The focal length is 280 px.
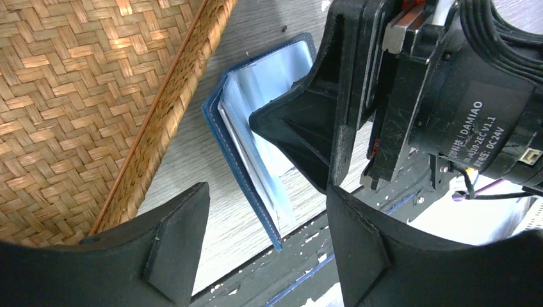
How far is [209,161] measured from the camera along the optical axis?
0.210m

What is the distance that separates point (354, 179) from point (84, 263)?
0.287 meters

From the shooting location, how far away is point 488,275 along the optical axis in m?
0.043

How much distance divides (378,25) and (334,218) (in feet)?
0.267

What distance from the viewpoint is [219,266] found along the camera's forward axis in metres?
0.242

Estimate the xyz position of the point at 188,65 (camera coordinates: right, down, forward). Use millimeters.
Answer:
(-43, -46, 142)

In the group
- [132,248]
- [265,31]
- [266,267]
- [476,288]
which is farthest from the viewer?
[266,267]

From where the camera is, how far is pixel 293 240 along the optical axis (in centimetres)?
28.2

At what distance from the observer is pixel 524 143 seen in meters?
0.100

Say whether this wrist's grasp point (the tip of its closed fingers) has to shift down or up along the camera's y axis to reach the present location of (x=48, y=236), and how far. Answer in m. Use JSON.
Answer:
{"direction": "down", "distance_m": 0.031}

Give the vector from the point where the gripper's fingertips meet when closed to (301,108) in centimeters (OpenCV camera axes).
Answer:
(1.9, -4.3, 0.2)

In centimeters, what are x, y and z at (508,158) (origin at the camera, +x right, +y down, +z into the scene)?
(9.1, 0.2, 10.5)

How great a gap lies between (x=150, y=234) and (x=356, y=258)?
0.068m

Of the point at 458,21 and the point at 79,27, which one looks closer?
the point at 458,21

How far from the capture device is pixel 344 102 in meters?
0.111

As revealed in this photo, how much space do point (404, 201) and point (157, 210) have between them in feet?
1.148

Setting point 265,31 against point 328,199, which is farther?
point 265,31

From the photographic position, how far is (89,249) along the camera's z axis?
0.054m

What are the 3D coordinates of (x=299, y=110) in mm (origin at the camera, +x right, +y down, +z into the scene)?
(15, -24, 153)

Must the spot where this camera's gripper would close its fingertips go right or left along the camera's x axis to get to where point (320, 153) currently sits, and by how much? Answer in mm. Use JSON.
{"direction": "right", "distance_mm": 30}

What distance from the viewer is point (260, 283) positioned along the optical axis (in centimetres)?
27.2

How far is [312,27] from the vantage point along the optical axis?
227 mm

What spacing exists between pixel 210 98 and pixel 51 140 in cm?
9.6

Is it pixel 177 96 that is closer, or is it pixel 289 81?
pixel 177 96

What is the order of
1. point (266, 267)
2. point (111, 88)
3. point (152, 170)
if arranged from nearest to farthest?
point (152, 170)
point (111, 88)
point (266, 267)

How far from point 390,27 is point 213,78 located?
0.434ft

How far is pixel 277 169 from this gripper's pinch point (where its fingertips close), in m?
0.092
